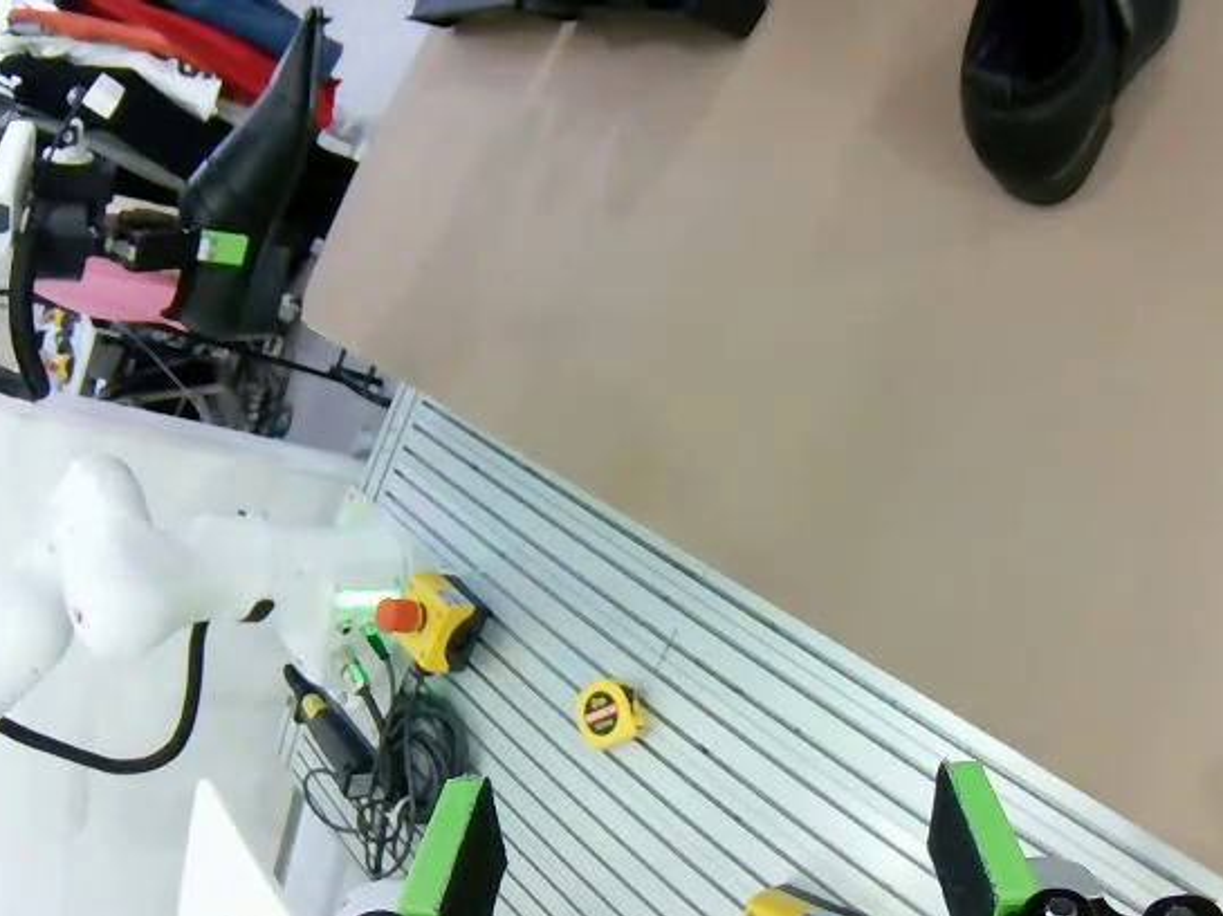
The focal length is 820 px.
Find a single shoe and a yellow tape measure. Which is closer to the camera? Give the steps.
Single shoe: at (1062, 81), depth: about 32.9 cm
Yellow tape measure: at (609, 715), depth: about 69.9 cm
Depths: 32.9 < 69.9
Closer to the camera: single shoe
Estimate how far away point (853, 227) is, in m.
0.48
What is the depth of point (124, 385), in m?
2.81
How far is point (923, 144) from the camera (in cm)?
45.7
